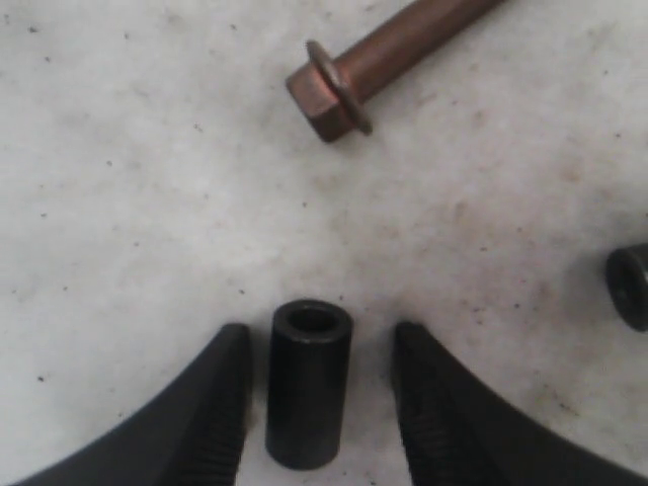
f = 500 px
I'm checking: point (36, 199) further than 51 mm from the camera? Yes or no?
yes
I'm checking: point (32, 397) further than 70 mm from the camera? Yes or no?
yes
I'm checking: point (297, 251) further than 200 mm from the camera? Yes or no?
no
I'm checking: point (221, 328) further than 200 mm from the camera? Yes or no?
no
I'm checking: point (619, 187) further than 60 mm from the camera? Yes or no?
yes
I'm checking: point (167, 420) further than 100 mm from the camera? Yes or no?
no
